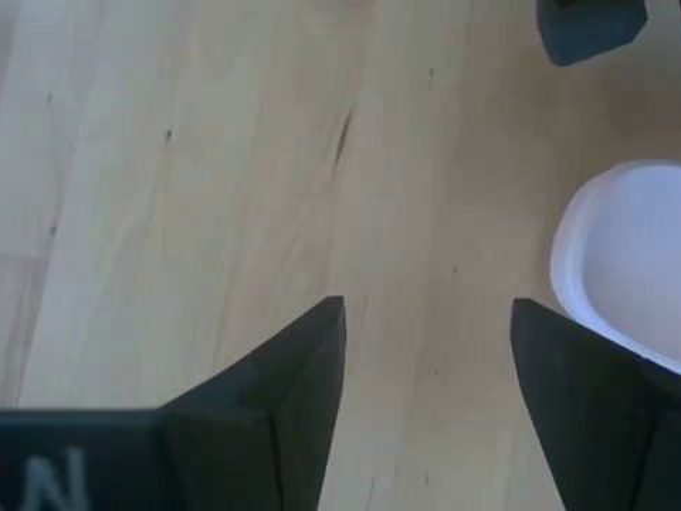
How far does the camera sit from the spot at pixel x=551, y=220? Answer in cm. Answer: roughly 20.1 cm
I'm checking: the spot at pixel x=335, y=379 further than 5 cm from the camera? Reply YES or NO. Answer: YES
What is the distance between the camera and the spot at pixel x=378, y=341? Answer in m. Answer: roughly 0.211 m
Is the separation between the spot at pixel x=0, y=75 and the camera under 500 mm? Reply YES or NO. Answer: YES
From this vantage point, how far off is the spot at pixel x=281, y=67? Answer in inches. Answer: roughly 9.2 in
